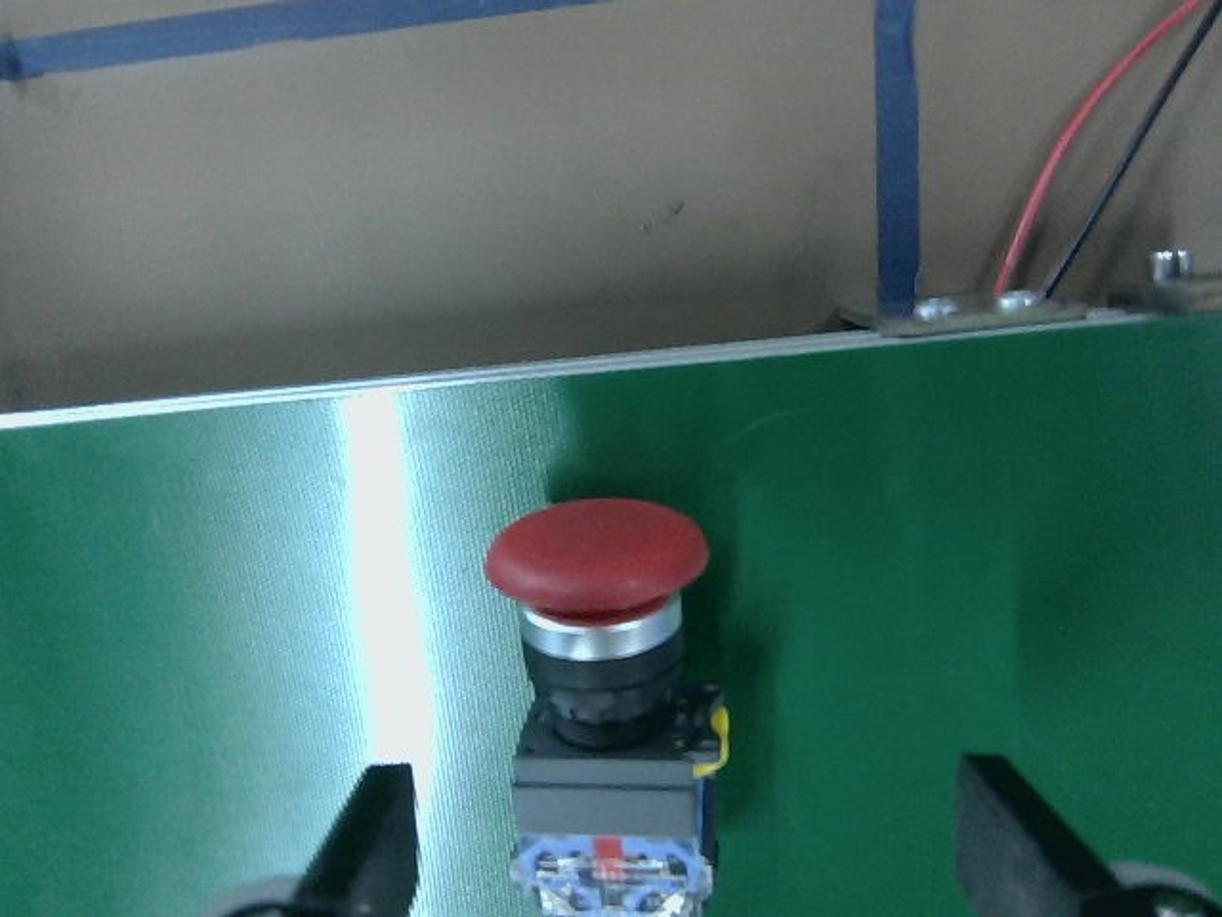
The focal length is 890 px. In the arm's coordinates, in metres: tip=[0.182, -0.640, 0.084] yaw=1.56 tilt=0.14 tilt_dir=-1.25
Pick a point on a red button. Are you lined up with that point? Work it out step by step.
Red button: pixel (587, 562)
Where the gripper would land: (680, 778)
Error right in the image ≈ -0.015 m
Error up in the image ≈ 0.041 m
Image right, in the arm's axes = (cos(yaw), sin(yaw)) = (cos(1.56), sin(1.56)) = (0.011, 1.000)
Image up, in the arm's axes = (-sin(yaw), cos(yaw)) = (-1.000, 0.011)
Move = error right × image right + error up × image up = -0.015 × (0.011, 1.000) + 0.041 × (-1.000, 0.011) = (-0.041, -0.015) m
Target = tip + move = (0.182, -0.640) + (-0.041, -0.015) = (0.141, -0.655) m
Length of the move = √((-0.041)² + (-0.015)²) = 0.044 m
Lined up (within 0.02 m)? 0.044 ≥ 0.02, so no
